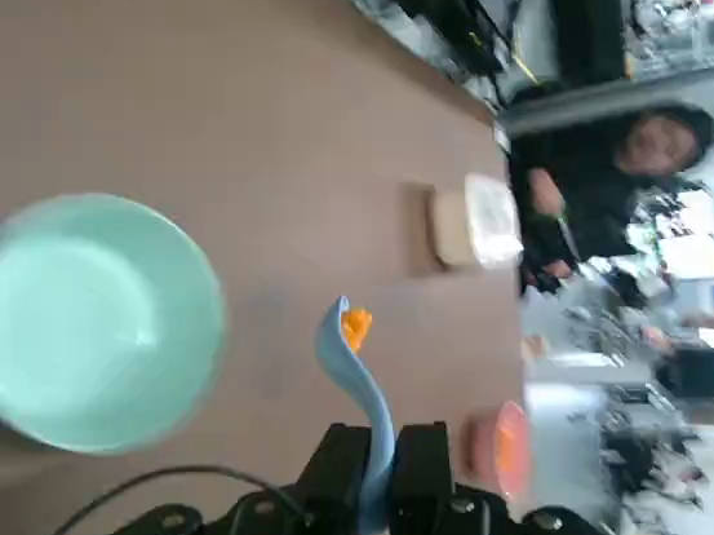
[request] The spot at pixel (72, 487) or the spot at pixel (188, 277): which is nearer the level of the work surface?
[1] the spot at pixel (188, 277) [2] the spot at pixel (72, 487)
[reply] [2]
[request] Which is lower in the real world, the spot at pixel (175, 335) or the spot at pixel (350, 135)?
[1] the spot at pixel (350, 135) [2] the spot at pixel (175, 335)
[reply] [1]
